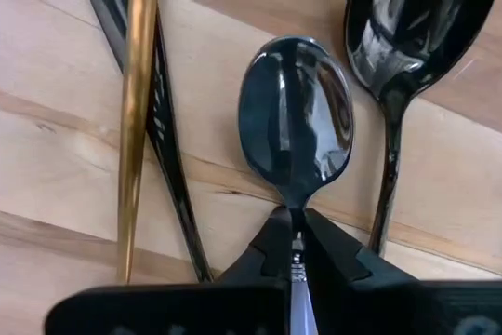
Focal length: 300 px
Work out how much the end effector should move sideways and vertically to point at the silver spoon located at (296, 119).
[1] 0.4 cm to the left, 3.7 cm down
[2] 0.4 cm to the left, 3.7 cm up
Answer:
[2] 0.4 cm to the left, 3.7 cm up
